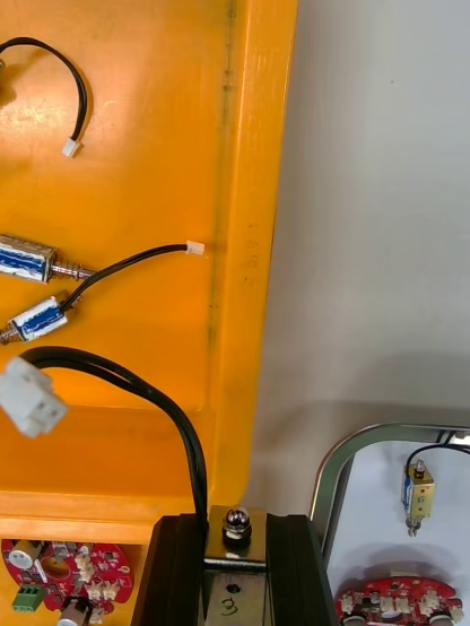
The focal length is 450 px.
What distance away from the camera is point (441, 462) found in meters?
0.279

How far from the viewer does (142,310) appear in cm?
23.9

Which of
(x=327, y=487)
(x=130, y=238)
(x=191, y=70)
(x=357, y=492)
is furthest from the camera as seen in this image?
(x=357, y=492)

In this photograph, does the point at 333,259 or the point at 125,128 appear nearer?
the point at 125,128

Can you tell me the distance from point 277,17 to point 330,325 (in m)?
0.153

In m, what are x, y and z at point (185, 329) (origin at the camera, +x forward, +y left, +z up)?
(0.243, 0.027, -0.009)

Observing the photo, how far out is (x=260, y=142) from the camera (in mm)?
150

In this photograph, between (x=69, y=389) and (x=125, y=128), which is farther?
(x=69, y=389)

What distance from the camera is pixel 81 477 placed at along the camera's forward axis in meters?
0.210

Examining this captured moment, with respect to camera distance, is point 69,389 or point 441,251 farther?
point 69,389

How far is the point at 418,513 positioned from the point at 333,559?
0.240 ft

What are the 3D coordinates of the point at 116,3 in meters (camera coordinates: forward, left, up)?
(0.191, 0.051, 0.133)

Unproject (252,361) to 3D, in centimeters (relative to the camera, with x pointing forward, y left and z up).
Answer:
(17.8, -0.7, -1.9)

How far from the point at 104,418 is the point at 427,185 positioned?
21.3 cm

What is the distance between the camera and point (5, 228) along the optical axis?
22.1 centimetres

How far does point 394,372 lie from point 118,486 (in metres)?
0.163

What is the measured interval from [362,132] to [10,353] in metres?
0.218

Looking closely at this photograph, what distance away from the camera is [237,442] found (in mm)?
192

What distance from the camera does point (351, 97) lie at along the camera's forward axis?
0.682 ft

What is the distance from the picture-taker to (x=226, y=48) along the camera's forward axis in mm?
197

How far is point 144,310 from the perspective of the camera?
23.9cm

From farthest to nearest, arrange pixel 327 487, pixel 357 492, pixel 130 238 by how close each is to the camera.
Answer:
pixel 357 492 → pixel 327 487 → pixel 130 238

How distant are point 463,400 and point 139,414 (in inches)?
7.63
